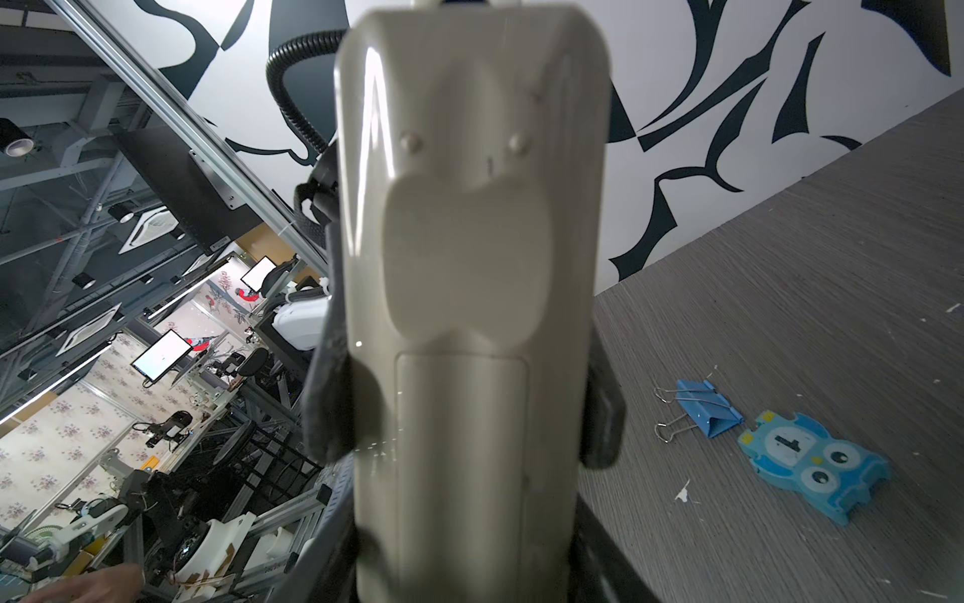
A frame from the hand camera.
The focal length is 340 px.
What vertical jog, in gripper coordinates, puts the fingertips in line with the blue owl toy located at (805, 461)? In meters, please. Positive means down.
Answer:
0.118
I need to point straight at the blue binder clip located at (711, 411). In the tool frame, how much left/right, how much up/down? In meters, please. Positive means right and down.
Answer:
[0.238, 0.138]
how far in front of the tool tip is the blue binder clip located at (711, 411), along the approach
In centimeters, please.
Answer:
17.7
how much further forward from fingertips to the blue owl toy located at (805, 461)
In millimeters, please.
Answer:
108
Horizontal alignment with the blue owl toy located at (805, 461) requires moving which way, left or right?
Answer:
right
